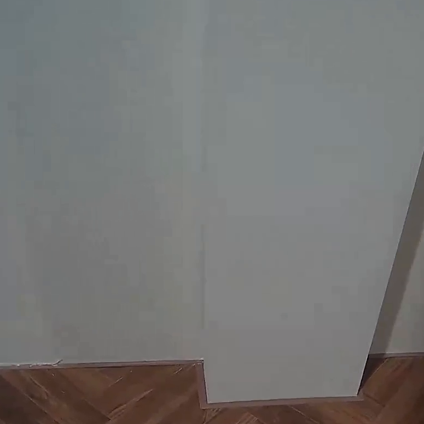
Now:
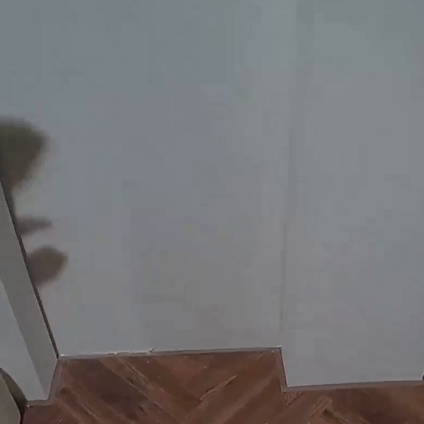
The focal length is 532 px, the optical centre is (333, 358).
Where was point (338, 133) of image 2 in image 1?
[250, 114]
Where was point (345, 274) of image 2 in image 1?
[266, 276]
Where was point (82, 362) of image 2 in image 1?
out of view
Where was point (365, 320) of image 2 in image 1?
[291, 329]
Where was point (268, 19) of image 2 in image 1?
out of view
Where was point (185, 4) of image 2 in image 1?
out of view
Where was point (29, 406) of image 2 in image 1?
out of view
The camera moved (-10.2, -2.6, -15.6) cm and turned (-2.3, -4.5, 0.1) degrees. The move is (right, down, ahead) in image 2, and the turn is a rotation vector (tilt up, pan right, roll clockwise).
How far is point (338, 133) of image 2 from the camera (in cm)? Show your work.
In image 1: (250, 114)
Lens distortion: too large to triangulate
Estimated depth ≈ 123.8 cm
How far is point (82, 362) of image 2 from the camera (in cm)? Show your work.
In image 1: out of view, so can't triangulate
Estimated depth ≈ 181.4 cm
